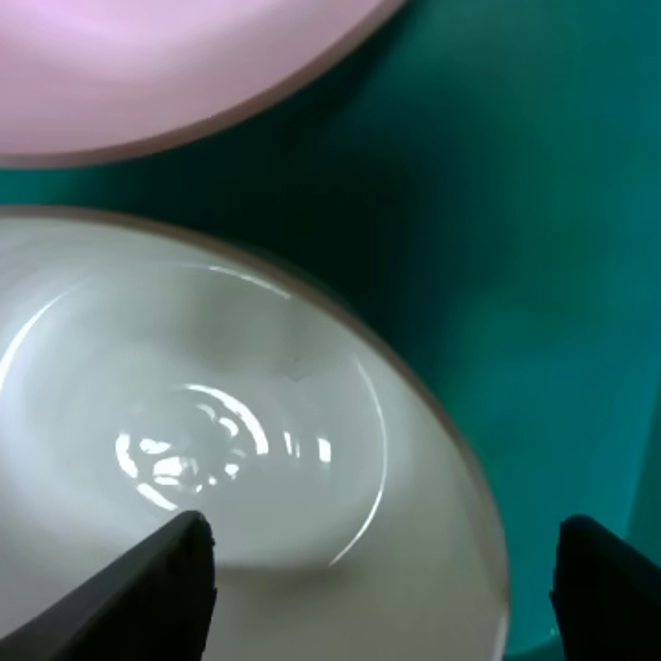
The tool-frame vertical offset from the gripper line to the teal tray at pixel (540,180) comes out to 49 millimetres up.
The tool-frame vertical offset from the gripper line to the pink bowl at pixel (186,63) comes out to 70 millimetres up.
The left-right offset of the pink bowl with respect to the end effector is 34 millimetres left.
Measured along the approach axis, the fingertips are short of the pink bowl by 41 millimetres.
